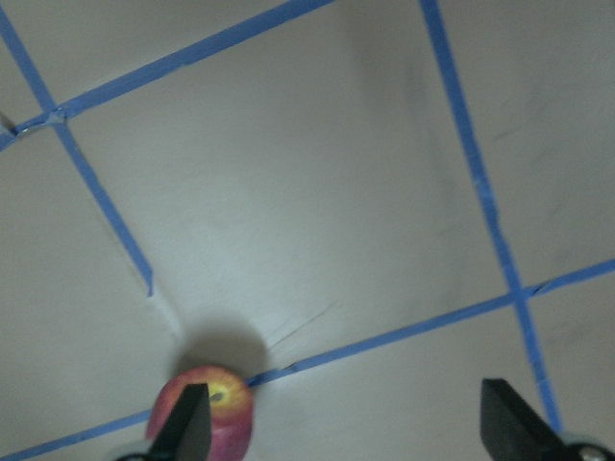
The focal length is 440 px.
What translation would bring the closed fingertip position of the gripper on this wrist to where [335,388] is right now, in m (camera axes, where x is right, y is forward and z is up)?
(0.007, 0.196, -0.069)

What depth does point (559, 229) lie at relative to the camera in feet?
0.995

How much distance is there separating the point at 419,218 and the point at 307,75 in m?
0.120

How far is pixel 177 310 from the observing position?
0.334 m

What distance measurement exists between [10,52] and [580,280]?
0.408 meters

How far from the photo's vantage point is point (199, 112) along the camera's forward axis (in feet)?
0.923

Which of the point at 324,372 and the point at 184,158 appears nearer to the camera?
the point at 184,158

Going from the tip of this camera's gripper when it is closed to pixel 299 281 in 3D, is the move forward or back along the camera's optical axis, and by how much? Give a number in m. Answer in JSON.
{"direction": "forward", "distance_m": 0.163}

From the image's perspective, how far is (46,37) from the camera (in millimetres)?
268

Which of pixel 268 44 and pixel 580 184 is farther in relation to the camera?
pixel 580 184

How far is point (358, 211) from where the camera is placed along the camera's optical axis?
30.2 cm

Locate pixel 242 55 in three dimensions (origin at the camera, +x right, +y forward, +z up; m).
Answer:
(-0.043, 0.269, 0.104)

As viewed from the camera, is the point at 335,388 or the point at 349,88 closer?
the point at 349,88

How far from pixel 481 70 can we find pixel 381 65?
6.1 centimetres

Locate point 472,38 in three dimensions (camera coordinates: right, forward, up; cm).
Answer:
(9.4, 26.2, 11.2)

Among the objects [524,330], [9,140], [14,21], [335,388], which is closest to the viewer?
[14,21]

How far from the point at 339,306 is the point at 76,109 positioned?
222 mm

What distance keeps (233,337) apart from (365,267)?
0.116 m

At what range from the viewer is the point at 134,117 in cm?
28.4

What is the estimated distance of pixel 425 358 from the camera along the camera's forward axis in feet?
1.127

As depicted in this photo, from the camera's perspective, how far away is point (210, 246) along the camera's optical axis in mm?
314

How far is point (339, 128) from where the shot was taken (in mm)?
283

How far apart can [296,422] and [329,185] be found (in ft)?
0.673

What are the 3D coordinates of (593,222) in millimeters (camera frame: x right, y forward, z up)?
(190, 301, 3)

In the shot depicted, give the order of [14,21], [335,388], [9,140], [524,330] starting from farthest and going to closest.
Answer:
[335,388] → [524,330] → [9,140] → [14,21]

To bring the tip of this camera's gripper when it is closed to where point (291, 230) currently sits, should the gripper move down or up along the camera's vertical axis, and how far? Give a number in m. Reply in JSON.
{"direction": "up", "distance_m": 0.058}

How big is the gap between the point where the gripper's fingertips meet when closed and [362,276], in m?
0.164
